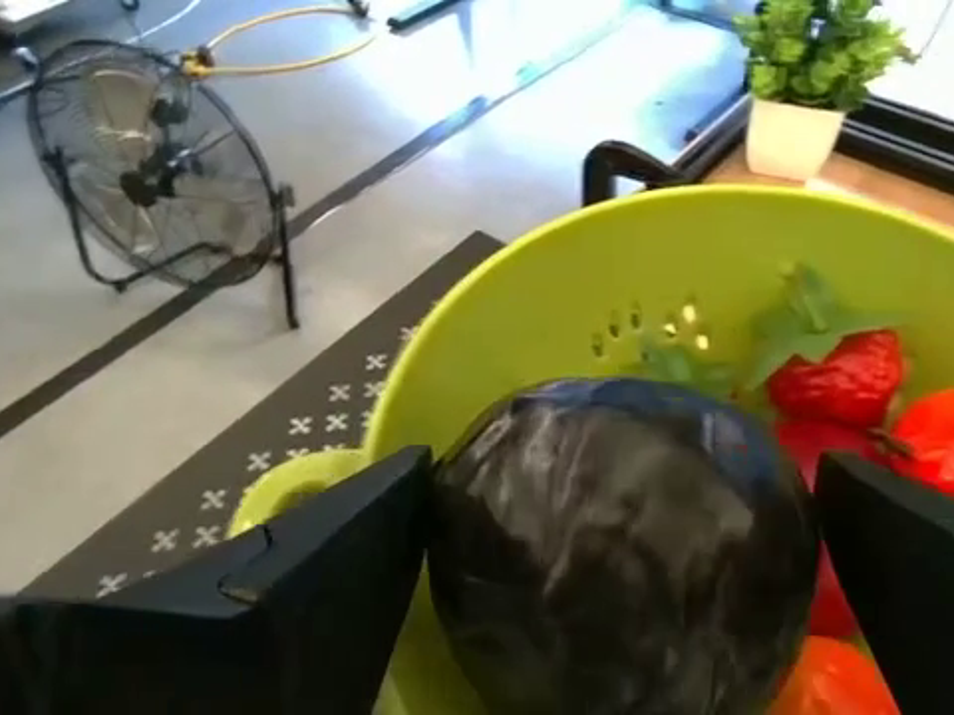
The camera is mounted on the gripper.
Sideways distance, fingertips to the round dark fruit? Reply in plain English.
Answer: For the round dark fruit: 3 mm left.
